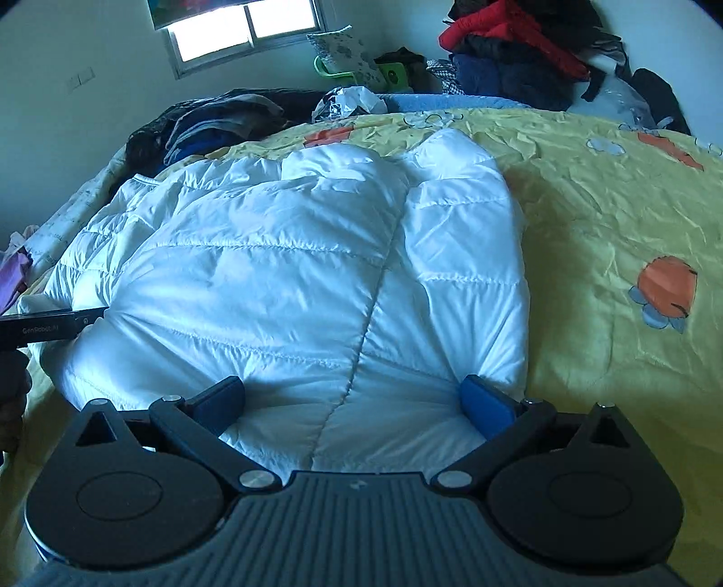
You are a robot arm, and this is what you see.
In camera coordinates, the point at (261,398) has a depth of 5.5 in.
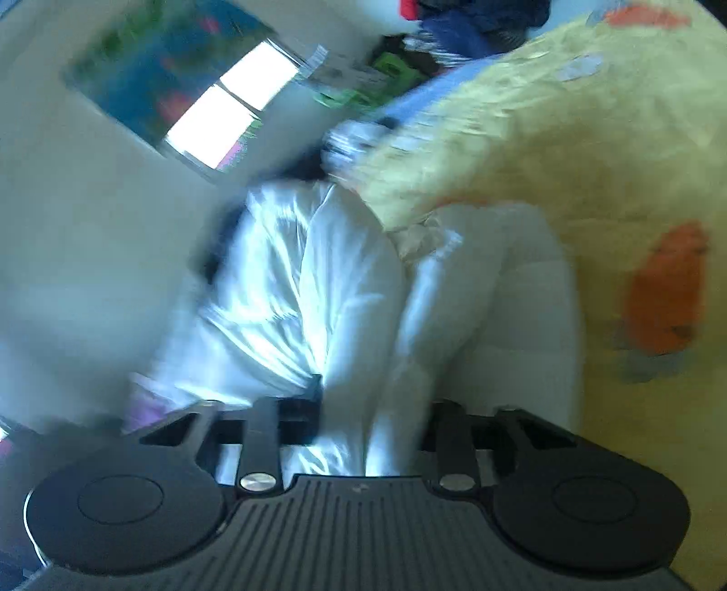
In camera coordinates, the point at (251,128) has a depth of 80.5 in.
